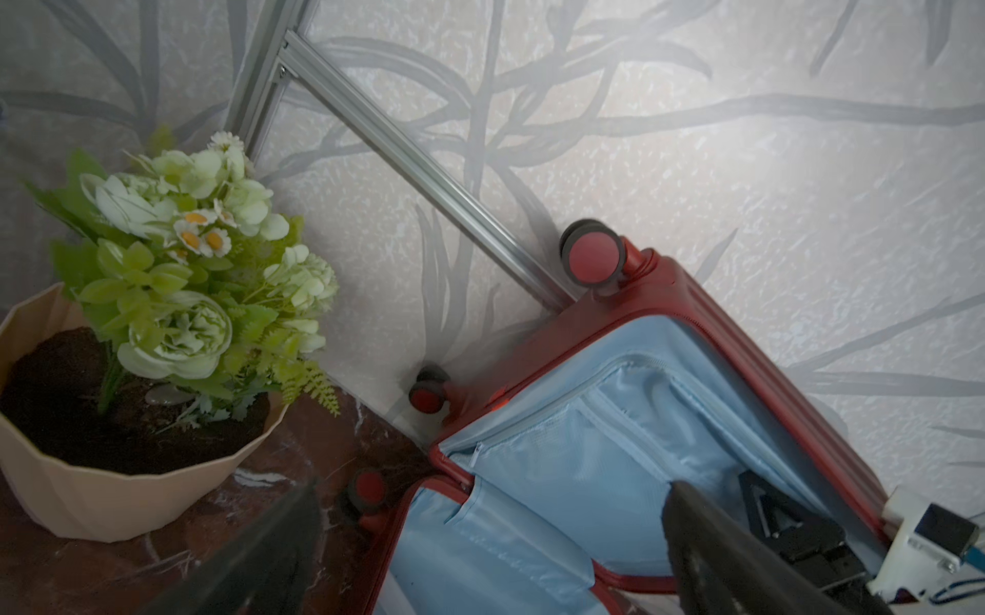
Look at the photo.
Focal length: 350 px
Prompt: Estimate the sideways and vertical offset of the plant pot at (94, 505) from the gripper's line of sight. Give it in centimetres. Answer in a sentence.
Response: Jog 29.4 cm to the left and 15.1 cm down.

Prompt: How much reach is still needed along the approach axis to get level with the plant pot in centimetres? Tell me briefly.
Response: Roughly 10.3 cm.

